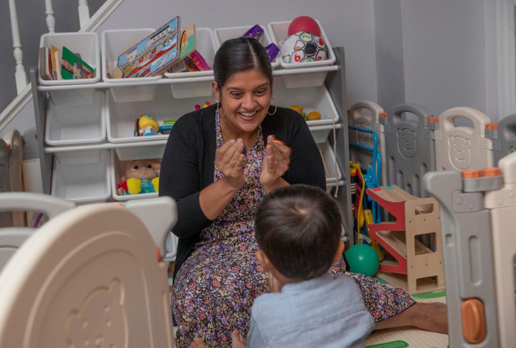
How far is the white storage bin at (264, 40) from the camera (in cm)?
248.6
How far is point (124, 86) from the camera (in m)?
2.414
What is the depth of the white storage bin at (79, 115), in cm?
243.6
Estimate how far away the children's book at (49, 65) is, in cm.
217.8
